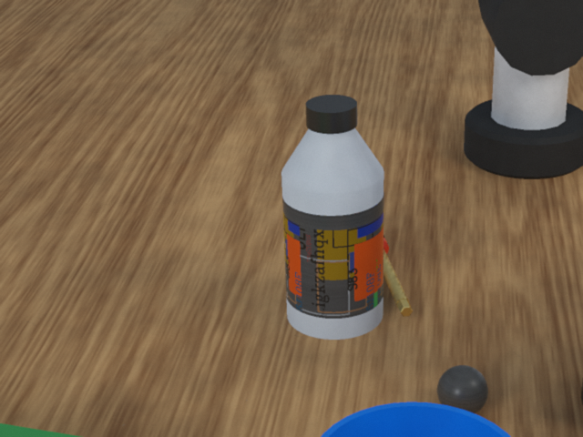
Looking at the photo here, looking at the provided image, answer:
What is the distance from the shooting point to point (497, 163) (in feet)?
2.928

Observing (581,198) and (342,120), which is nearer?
(342,120)

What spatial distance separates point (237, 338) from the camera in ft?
2.292

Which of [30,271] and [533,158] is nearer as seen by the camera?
[30,271]

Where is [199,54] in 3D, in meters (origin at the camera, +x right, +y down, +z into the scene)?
(-0.097, -0.174, 1.199)

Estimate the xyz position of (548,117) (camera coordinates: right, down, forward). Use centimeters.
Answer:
(20.2, -7.9, 89.0)

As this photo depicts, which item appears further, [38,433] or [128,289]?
[128,289]

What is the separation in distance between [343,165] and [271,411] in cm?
14.6

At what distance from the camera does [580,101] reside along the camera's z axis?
1.040 metres

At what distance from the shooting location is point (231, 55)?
1190mm

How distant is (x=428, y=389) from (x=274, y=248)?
0.198 metres

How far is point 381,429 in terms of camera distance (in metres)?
0.493

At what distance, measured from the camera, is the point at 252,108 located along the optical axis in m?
1.050

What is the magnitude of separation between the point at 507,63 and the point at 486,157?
3.23 inches

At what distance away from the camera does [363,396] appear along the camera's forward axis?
64.0cm

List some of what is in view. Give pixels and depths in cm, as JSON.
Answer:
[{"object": "ball", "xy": [463, 389], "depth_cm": 60.5}]

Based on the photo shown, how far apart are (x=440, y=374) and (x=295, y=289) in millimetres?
102

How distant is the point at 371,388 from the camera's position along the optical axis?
64.7 centimetres
